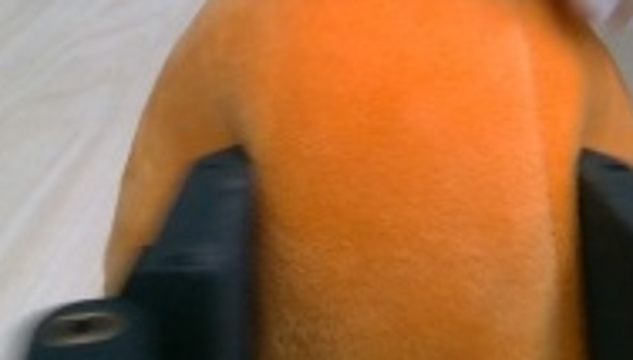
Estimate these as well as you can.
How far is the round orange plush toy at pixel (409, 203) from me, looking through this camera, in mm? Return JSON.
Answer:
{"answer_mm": 86}
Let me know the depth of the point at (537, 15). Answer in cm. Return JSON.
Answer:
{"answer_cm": 9.6}
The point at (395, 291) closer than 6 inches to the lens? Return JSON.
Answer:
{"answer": true}
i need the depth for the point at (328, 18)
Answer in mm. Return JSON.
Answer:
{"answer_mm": 95}
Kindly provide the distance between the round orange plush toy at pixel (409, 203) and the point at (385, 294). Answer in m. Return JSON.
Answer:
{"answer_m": 0.011}
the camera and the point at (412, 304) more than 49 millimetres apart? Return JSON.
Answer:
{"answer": true}
